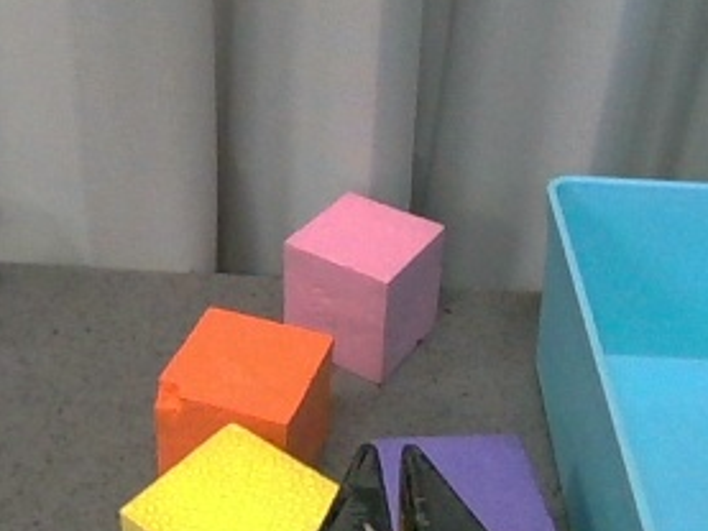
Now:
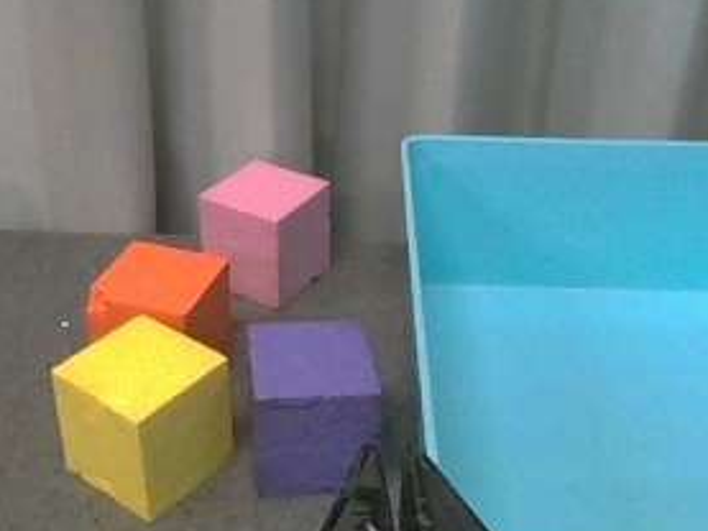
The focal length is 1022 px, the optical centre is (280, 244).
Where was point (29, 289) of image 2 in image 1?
[69, 349]
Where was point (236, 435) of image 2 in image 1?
out of view
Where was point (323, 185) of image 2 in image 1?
[436, 230]
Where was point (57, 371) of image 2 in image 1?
[128, 511]
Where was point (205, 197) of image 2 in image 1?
[292, 244]
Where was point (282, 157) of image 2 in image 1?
[380, 189]
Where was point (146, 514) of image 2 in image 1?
out of view
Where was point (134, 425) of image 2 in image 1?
out of view
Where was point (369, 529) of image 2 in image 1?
on the gripper
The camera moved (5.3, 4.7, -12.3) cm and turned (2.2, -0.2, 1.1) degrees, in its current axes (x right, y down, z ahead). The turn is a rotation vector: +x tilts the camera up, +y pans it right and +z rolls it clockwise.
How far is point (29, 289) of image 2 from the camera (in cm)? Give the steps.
Same point in image 1: (69, 349)
Lens distortion: small
Without the rotation = (69, 349) rotated by (-2.2, 0.2, -1.1) degrees = (74, 393)
Disparity in y = 393 - 289 = 104 px
Pixels from centre = 393 - 244 = 149 px
Depth = (focal length × move down - pixels from centre × move ahead) / disparity = (1022 × 4.7 - 149 × (-12.3)) / 104 = (4803.4 - (-1832.7)) / 104 = 6636.1 / 104 = 63.8 cm
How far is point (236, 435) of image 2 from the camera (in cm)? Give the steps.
Same point in image 1: out of view, so can't triangulate
Depth ≈ 52.0 cm
